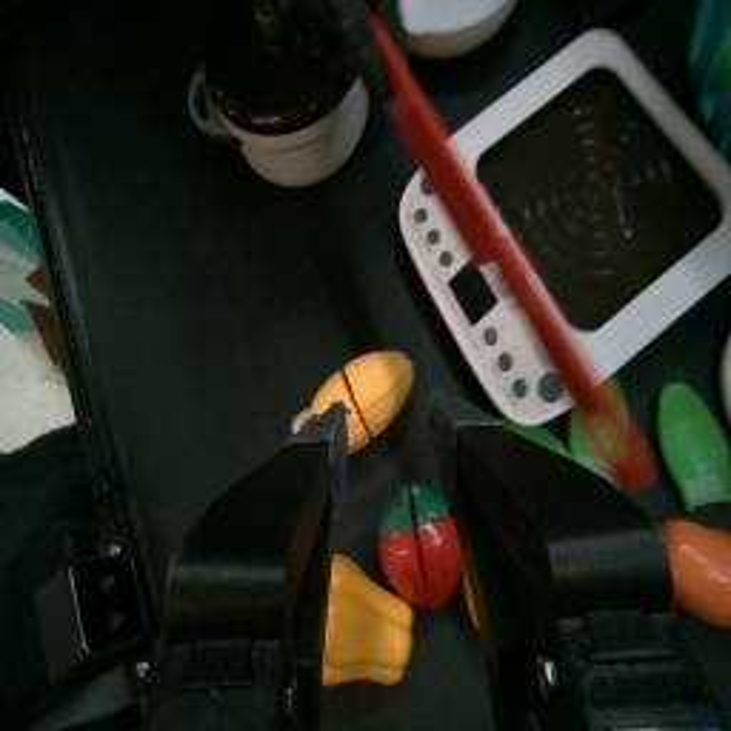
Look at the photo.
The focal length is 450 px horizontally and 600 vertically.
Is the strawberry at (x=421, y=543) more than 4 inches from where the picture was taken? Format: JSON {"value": true}
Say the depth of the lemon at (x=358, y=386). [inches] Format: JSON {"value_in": 11.1}
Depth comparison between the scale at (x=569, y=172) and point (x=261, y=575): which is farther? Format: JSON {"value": "scale at (x=569, y=172)"}
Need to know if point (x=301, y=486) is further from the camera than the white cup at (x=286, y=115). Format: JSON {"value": false}
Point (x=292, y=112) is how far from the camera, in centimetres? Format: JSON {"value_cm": 30.4}
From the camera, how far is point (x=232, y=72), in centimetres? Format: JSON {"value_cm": 31.7}
